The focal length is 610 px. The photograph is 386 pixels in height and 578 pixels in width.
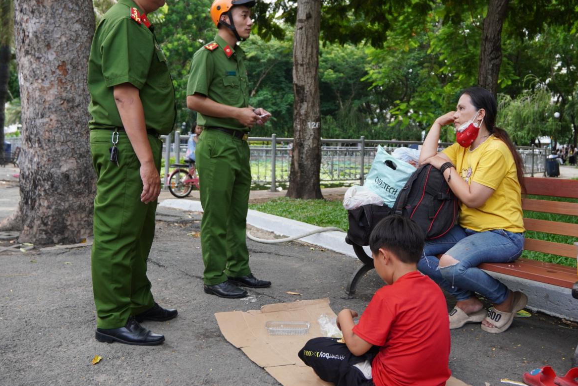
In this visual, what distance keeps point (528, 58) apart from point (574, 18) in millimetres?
28537

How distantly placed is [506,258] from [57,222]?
4462 millimetres

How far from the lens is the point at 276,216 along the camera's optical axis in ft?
26.8

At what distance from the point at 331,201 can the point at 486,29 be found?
12.4 ft

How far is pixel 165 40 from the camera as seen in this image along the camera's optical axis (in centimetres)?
3516

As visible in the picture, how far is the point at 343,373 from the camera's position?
9.34 feet

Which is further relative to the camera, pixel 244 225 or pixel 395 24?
pixel 395 24

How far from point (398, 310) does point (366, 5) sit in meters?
12.2

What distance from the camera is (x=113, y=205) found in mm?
3371

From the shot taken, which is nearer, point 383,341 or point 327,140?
point 383,341

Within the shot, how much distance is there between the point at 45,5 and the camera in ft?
20.1

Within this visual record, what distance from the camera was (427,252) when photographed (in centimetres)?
408

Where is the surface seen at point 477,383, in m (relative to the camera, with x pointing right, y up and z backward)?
(0.96, -0.97, -3.10)

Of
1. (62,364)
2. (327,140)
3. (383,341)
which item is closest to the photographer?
(383,341)

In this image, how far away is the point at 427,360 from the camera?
8.78 feet

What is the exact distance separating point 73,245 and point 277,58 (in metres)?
34.0

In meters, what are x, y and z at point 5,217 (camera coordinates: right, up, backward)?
(-3.94, -0.33, -8.71)

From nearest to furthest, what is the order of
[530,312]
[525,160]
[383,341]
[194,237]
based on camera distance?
[383,341] < [530,312] < [194,237] < [525,160]

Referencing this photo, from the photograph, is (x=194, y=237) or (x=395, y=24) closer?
(x=194, y=237)

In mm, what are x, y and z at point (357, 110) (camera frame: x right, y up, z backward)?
(4871, 5910, -43077)

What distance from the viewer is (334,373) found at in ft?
9.48

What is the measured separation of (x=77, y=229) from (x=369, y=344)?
14.7 feet

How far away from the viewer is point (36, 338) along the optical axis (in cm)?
362
